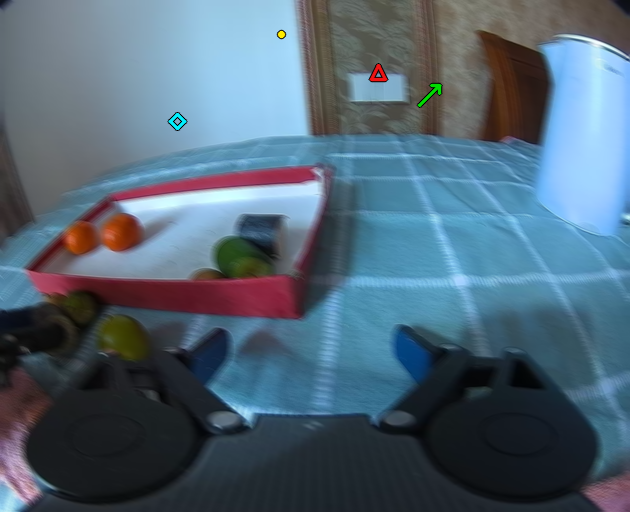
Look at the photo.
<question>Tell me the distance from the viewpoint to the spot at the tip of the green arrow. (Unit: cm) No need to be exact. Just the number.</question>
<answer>79</answer>
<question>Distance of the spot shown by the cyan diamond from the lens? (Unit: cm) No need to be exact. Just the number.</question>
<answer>80</answer>
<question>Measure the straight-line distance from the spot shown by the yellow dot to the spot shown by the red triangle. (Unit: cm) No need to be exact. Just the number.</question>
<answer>32</answer>
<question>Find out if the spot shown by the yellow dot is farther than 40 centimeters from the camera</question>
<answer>yes</answer>
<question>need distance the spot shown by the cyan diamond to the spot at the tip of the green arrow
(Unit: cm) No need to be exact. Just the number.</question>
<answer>87</answer>
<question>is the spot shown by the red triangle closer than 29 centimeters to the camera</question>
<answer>no</answer>
